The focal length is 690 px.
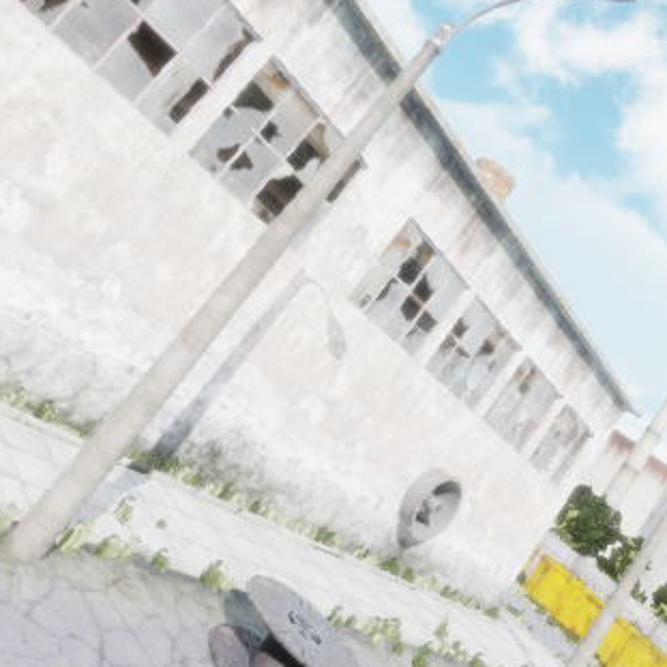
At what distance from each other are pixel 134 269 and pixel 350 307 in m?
5.71

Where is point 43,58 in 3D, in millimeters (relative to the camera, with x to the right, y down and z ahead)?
(-4607, -4407, 10607)

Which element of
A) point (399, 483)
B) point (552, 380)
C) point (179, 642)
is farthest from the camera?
point (552, 380)

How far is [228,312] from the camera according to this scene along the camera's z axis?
925 centimetres

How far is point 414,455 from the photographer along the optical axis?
840 inches

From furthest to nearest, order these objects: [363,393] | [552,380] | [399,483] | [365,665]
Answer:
[552,380]
[399,483]
[363,393]
[365,665]

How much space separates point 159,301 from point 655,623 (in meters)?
42.3

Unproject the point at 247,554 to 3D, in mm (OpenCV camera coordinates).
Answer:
(-1682, 4304, 15033)

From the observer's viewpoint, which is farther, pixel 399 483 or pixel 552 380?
pixel 552 380

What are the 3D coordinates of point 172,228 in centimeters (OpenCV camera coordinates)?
(-308, -211, 1330)

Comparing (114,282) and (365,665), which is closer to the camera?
(114,282)

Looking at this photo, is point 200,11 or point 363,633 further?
point 363,633

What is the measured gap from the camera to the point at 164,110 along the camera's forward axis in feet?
49.3

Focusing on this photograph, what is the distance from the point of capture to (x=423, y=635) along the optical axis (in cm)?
1918

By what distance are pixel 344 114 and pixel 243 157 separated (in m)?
17.2

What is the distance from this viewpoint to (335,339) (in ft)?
56.5

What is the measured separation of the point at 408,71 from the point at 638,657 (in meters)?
37.7

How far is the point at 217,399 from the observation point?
15898mm

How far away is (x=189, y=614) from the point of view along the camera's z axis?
11.0 metres

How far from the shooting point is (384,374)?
62.0ft

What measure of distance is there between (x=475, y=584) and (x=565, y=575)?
16910mm

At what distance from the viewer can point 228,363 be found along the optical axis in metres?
15.6

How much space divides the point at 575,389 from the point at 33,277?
19.8m
